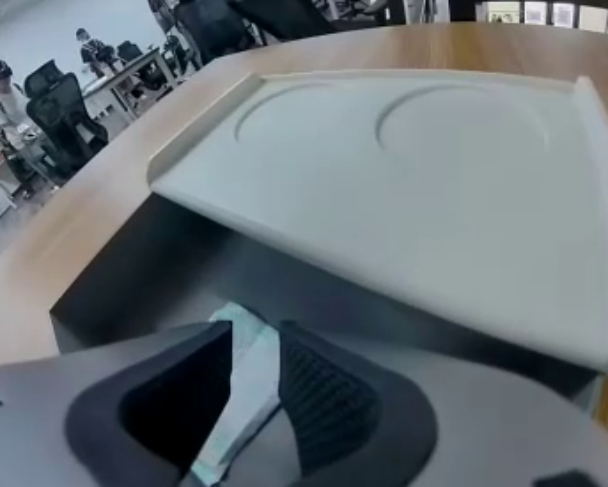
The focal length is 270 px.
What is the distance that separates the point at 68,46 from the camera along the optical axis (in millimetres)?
2568

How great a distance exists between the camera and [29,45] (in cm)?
203.9

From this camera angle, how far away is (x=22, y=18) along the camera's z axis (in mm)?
1734

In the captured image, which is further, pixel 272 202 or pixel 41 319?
pixel 41 319

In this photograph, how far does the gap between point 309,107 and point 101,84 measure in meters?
2.737

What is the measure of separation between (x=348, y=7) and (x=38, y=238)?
4232 mm

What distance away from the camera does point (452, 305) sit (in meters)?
0.084

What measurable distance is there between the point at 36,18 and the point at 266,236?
18.490 ft

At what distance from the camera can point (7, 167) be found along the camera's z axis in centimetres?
253.9

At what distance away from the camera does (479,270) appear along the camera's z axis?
0.086 meters

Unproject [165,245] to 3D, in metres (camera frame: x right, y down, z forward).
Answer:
(-0.107, 0.004, 0.192)

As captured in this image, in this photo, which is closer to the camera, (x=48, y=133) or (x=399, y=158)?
(x=399, y=158)

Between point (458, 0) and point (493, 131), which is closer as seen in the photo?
point (493, 131)

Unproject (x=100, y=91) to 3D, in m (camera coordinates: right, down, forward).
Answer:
(-1.798, -1.320, 1.684)

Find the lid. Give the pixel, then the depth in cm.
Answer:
[438,192], 10.6 cm

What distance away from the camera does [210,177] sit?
0.148m

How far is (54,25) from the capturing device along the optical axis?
2.205 metres

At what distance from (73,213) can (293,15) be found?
114.7 centimetres
